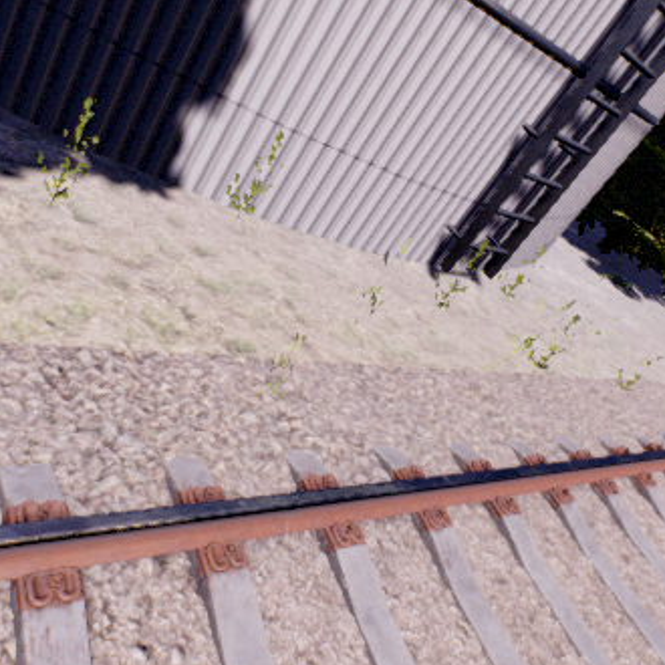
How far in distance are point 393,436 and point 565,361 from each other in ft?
13.5

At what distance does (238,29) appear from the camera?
16.9ft

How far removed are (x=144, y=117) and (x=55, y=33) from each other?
0.92 m

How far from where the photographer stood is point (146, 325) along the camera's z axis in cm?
437

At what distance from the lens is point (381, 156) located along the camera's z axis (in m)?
6.33

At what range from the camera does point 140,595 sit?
2.91 metres

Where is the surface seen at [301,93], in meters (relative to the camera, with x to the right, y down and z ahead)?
(-0.28, -2.16, 5.60)

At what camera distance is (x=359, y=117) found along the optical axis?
5946 millimetres

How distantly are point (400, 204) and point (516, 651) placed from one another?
14.6 feet

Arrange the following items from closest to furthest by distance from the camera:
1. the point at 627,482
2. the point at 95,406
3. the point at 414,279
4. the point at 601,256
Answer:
the point at 95,406, the point at 627,482, the point at 414,279, the point at 601,256

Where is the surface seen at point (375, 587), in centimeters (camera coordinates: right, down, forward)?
(23, 132, 355)

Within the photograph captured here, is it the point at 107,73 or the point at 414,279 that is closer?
the point at 107,73

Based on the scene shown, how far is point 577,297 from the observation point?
1041cm

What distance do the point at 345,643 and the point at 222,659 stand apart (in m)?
0.67

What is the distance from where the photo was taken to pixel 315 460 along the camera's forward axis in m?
4.01

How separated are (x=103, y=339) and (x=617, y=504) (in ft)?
14.3

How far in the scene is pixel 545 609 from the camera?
166 inches

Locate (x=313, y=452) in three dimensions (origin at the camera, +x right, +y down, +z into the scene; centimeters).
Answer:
(-11, 72, 408)

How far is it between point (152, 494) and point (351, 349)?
8.44ft

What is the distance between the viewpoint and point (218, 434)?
3828 millimetres

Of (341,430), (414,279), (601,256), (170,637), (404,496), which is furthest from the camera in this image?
(601,256)

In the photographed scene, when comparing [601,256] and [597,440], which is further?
[601,256]

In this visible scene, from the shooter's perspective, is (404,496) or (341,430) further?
(341,430)
